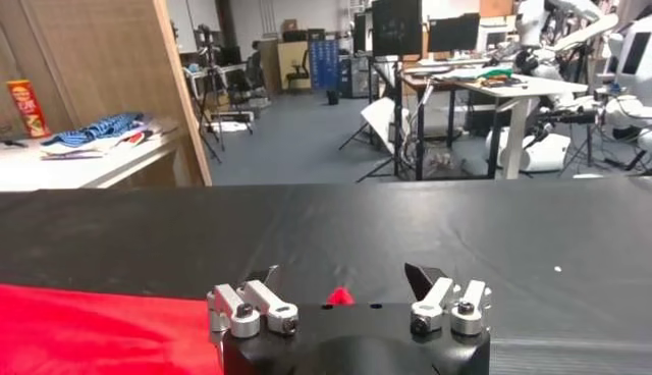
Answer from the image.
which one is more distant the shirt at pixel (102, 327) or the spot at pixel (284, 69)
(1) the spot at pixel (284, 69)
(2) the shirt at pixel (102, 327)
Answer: (1)
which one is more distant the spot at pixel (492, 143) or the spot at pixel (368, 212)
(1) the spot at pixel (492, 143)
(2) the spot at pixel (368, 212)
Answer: (1)
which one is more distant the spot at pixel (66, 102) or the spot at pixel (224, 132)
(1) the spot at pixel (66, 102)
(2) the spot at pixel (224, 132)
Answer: (2)
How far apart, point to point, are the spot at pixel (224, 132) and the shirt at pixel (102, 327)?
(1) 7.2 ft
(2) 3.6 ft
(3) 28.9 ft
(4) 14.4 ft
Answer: (4)
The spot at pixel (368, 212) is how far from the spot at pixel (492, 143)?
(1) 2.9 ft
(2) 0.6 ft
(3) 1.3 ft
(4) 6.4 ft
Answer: (4)
